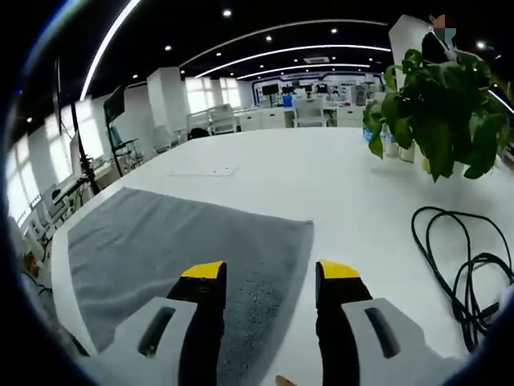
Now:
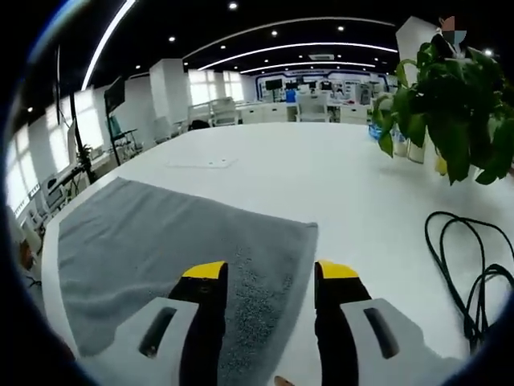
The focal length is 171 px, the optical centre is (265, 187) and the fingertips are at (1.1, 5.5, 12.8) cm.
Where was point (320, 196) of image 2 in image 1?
[315, 198]
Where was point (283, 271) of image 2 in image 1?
[282, 269]
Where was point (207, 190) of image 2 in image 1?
[211, 196]
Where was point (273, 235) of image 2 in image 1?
[275, 234]
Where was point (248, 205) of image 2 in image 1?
[250, 208]
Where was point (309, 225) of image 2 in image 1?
[305, 223]
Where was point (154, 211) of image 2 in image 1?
[166, 218]
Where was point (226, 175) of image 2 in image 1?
[229, 182]
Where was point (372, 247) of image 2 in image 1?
[362, 242]
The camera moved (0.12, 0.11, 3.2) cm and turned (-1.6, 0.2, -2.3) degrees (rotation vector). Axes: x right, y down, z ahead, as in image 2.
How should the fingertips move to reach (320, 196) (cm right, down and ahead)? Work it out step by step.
Same point in image 1: (315, 198)
Lens distortion: small
Corrected for the turn = (315, 198) rotated by (1.6, -0.2, 2.3) degrees = (314, 195)
Disparity in x = 314 − 320 = -6 px, too small to triangulate
Depth ≈ 25.1 cm
Right of the camera ≈ 8.4 cm
Down from the camera ≈ 1.3 cm
From the fingertips = (right, down, depth) − fingertips = (8.4, 1.3, 25.1) − (1.1, 5.5, 12.8) = (7.3, -4.2, 12.3) cm
If I closed now, would that point be between the fingertips? no
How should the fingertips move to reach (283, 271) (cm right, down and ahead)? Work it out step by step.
Same point in image 1: (282, 269)
Lens distortion: small
Corrected for the turn = (282, 269) rotated by (1.6, -0.2, 2.3) degrees = (278, 264)
Disparity in y = 264 − 271 = -7 px, too small to triangulate
Depth ≈ 15.0 cm
Right of the camera ≈ 1.8 cm
Down from the camera ≈ 8.1 cm
From the fingertips = (right, down, depth) − fingertips = (1.8, 8.1, 15.0) − (1.1, 5.5, 12.8) = (0.7, 2.6, 2.2) cm
If I closed now, would that point be between the fingertips? no
